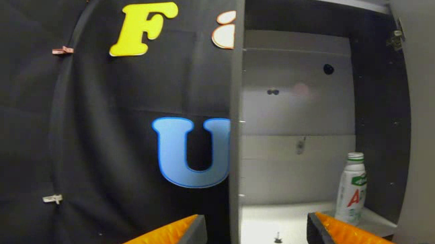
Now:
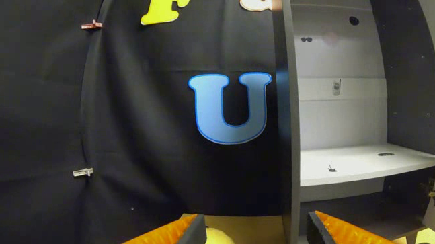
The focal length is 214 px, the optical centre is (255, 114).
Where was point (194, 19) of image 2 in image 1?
[163, 53]
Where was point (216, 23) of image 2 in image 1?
[185, 60]
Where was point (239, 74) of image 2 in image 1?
[203, 120]
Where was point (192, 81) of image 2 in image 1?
[156, 123]
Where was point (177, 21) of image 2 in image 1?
[146, 55]
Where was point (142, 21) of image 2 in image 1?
[111, 52]
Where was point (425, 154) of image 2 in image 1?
[384, 220]
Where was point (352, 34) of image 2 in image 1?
[324, 85]
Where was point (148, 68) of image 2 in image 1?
[114, 104]
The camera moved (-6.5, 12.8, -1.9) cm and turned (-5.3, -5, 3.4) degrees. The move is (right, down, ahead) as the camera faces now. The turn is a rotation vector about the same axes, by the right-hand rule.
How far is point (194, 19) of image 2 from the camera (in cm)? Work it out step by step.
In image 1: (163, 53)
Lens distortion: too large to triangulate
Estimated depth ≈ 81.1 cm
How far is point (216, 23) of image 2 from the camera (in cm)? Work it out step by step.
In image 1: (185, 60)
Lens distortion: too large to triangulate
Estimated depth ≈ 81.9 cm
